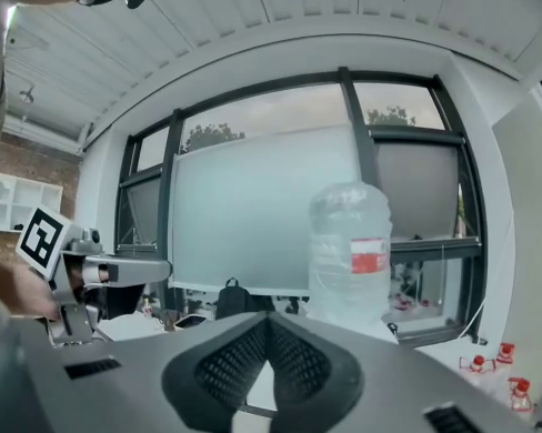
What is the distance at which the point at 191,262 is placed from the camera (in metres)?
1.335

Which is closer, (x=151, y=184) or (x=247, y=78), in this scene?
(x=247, y=78)

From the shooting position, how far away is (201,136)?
152.9 centimetres

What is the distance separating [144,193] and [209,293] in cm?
130.4

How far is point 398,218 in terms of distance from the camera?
0.987 m

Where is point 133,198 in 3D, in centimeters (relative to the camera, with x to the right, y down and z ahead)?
(-161.8, -24.7, 165.3)

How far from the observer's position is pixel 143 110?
149.9 cm

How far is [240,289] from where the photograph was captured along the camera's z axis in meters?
1.002

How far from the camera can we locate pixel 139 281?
0.158m

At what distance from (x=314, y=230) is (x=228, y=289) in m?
0.795

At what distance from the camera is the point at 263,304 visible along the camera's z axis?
117.4cm

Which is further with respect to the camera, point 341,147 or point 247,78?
point 247,78

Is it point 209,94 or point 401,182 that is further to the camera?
point 209,94

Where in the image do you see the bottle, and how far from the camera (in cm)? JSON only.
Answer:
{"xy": [350, 251], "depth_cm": 42.3}

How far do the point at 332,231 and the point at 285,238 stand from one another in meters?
0.715

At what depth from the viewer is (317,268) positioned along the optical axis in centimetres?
48.5

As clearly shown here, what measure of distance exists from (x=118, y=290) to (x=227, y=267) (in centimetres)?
112.9

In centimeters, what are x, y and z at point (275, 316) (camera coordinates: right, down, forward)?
(0.3, 6.4, 9.5)
